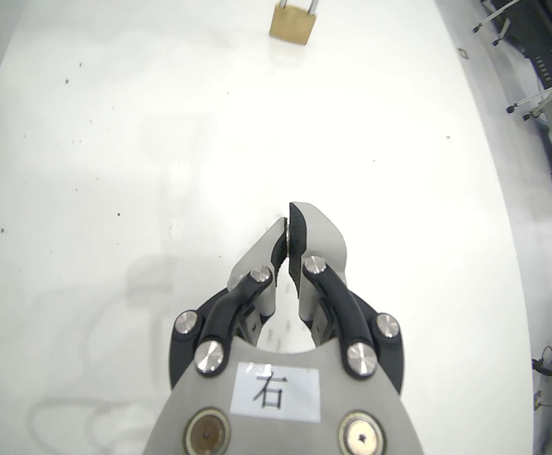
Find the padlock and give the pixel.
(293,23)
